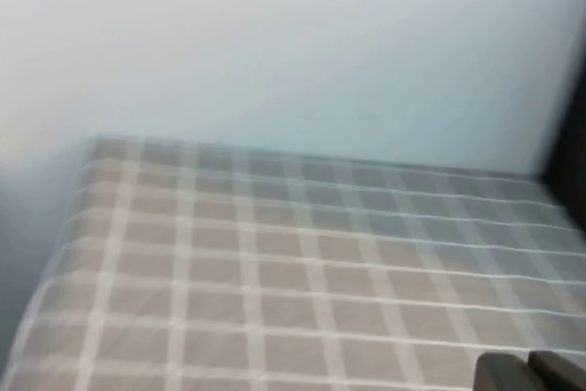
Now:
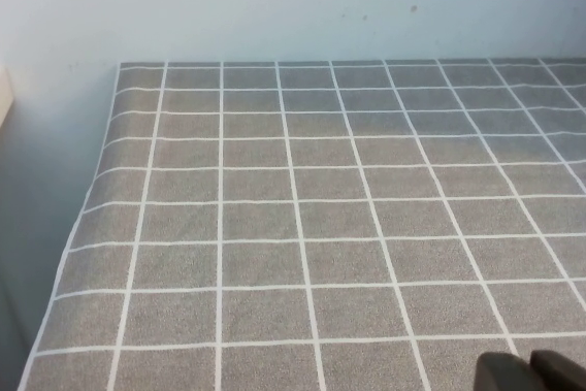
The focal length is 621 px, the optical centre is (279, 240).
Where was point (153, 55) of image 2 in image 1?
[129, 129]
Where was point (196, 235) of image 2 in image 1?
[152, 314]
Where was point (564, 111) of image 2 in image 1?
[500, 226]
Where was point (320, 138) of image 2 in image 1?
[278, 228]
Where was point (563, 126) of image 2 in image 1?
[497, 240]
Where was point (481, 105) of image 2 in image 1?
[427, 212]
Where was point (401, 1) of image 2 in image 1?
[364, 109]
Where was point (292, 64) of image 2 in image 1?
[259, 152]
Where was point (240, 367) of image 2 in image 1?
out of view
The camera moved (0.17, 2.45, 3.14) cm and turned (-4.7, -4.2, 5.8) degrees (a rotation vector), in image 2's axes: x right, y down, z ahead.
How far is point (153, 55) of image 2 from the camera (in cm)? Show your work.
Same point in image 1: (129, 129)
Lens distortion: small
With the camera's turn undone = (129, 129) rotated by (4.7, 4.2, -5.8) degrees = (161, 91)
Parallax in y = 91 - 55 = 36 px
Pixels from centre = 91 - 240 = -149 px
Depth = (focal length * move down - pixels from centre * move ahead) / parallax = (621 * 2.45 - (-149) * 3.14) / 36 = (1521.45 - (-467.86)) / 36 = 1989.31 / 36 = 55.3 cm
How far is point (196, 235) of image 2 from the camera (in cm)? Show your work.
Same point in image 1: (152, 314)
Lens distortion: small
With the camera's turn undone = (152, 314) rotated by (4.7, 4.2, -5.8) degrees = (205, 272)
Parallax in y = 272 - 235 = 37 px
Pixels from centre = 272 - 240 = 32 px
Depth = (focal length * move down - pixels from centre * move ahead) / parallax = (621 * 2.45 - 32 * 3.14) / 37 = (1521.45 - 100.48) / 37 = 1420.97 / 37 = 38.4 cm
